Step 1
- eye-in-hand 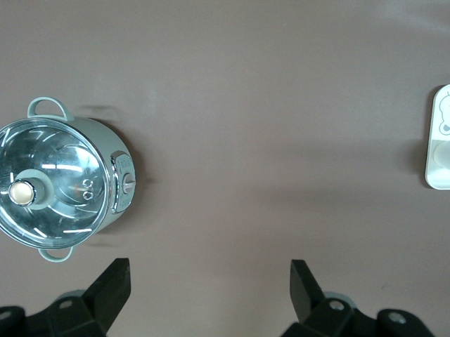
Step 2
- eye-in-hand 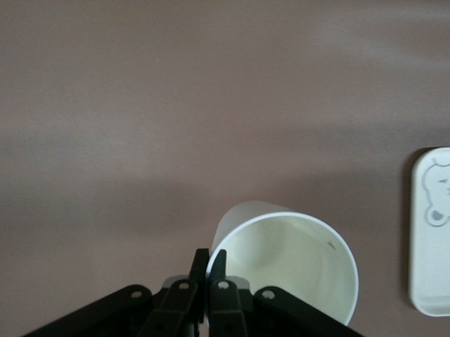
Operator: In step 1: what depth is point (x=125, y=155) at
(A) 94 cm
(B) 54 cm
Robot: (B)
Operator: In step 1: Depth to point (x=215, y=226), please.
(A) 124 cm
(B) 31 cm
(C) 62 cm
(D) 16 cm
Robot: (C)
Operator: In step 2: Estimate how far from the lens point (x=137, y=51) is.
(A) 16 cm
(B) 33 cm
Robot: (B)
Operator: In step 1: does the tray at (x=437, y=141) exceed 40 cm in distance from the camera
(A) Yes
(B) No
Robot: (A)
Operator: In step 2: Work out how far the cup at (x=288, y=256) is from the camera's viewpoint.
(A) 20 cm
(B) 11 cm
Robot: (A)
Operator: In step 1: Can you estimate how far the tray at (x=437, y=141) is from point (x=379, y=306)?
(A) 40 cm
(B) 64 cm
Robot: (A)
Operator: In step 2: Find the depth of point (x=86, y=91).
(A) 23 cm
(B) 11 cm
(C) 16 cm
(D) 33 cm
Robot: (D)
